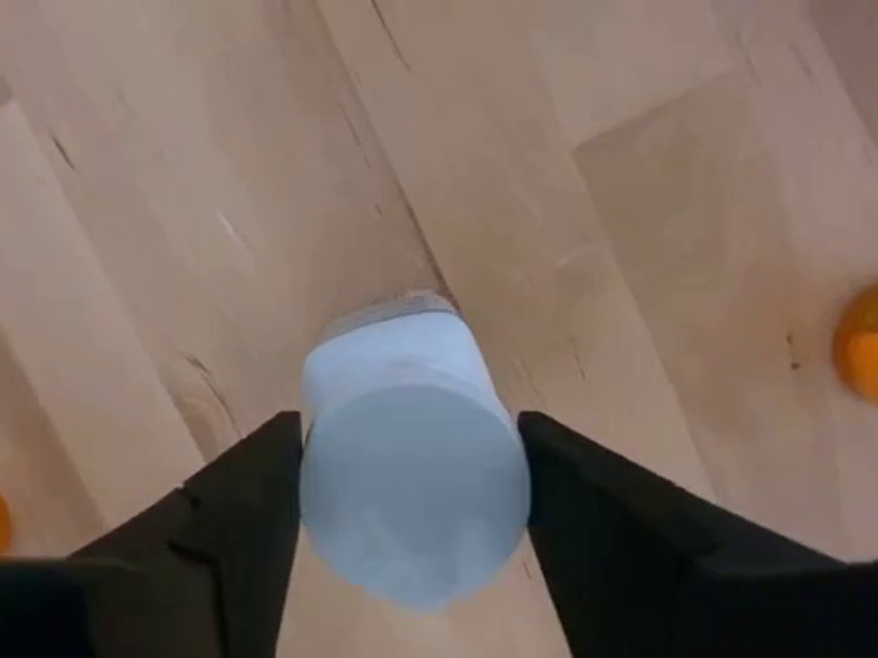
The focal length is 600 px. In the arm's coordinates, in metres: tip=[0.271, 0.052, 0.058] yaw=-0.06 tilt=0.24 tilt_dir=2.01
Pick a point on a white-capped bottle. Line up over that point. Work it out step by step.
White-capped bottle: pixel (416, 479)
Where the gripper would land: (416, 432)
Error right in the picture ≈ 0.000 m
Error up in the picture ≈ -0.003 m
Picture right, in the arm's axes = (cos(yaw), sin(yaw)) = (cos(-0.06), sin(-0.06)) = (0.998, -0.060)
Picture up, in the arm's axes = (-sin(yaw), cos(yaw)) = (0.060, 0.998)
Move = error right * picture right + error up * picture up = 0.000 * (0.998, -0.060) + (-0.003) * (0.060, 0.998) = (0.000, -0.003) m
New position = tip + move = (0.271, 0.052) + (0.000, -0.003) = (0.271, 0.049) m
Length of the move = sqrt(0.000^2 + (-0.003)^2) = 0.003 m
Lined up to begin with (within 0.02 m)? 0.003 < 0.02, so yes
